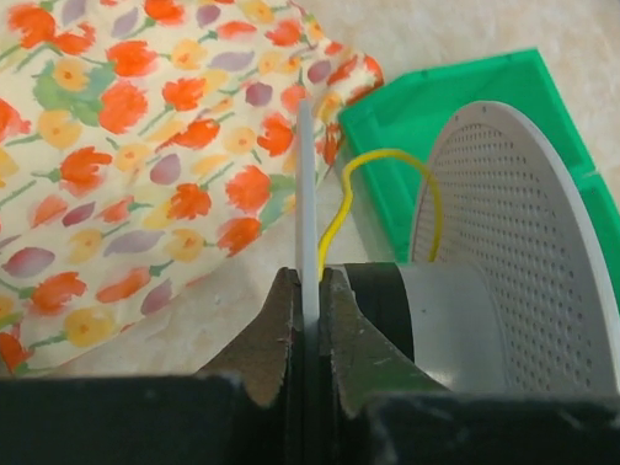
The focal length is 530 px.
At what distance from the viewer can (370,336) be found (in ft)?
0.315

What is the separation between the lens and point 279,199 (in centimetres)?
40.7

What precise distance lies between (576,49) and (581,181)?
244 mm

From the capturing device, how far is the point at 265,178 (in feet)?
1.380

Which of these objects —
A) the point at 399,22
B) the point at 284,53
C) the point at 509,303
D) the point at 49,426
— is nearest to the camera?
the point at 49,426

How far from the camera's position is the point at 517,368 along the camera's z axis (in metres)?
0.151

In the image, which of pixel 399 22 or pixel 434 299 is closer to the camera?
pixel 434 299

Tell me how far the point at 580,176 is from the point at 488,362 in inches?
12.85

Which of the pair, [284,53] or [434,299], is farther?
[284,53]

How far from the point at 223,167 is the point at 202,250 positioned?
69 millimetres

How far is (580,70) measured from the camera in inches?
22.92

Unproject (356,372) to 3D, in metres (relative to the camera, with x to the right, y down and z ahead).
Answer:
(0.007, 0.021, 0.080)

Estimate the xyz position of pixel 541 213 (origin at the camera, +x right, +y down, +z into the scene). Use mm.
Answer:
(59, -5, 135)

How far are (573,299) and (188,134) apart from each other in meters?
0.336

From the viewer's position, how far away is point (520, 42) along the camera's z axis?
567mm

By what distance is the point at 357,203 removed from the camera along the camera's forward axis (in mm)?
453

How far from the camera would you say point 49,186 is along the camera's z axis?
374 millimetres

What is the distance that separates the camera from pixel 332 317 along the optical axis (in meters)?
0.105

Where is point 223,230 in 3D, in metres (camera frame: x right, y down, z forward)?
(-0.064, -0.002, 0.393)

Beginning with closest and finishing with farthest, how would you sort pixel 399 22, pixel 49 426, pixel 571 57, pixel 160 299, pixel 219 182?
pixel 49 426, pixel 160 299, pixel 219 182, pixel 399 22, pixel 571 57

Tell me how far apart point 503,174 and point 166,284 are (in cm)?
27.0

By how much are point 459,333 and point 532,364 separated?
2.8cm

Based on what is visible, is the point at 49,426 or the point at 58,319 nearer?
the point at 49,426
